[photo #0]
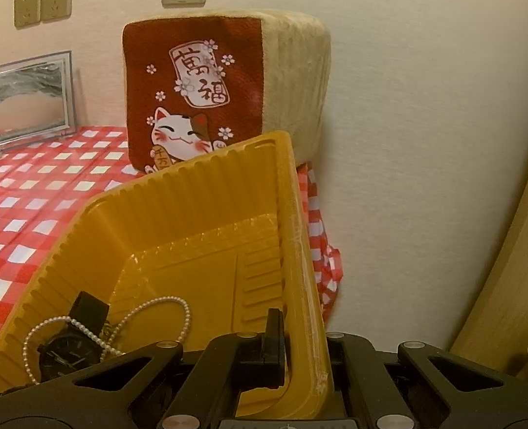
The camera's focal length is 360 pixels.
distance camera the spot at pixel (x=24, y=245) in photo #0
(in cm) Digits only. 34.3
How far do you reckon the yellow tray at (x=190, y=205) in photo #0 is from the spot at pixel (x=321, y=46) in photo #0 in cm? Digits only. 29.7
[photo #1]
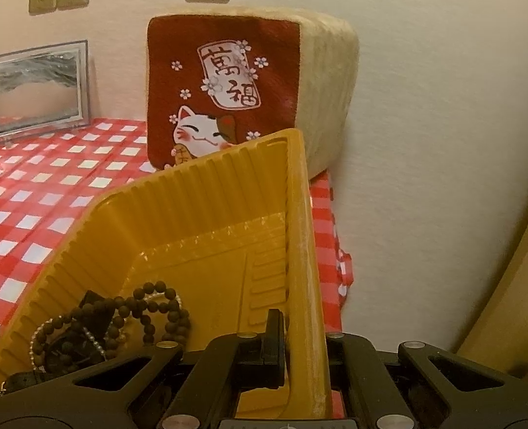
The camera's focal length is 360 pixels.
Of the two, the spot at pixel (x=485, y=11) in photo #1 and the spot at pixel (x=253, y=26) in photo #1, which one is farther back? spot at pixel (x=485, y=11) in photo #1
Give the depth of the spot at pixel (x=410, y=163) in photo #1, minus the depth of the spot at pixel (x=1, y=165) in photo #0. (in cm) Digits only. 13.0
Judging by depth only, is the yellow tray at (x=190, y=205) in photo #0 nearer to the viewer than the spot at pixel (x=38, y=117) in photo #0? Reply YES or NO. YES.
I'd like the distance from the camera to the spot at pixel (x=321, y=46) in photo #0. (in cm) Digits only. 44.2
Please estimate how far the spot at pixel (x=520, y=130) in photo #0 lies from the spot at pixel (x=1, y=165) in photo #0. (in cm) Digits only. 100.0
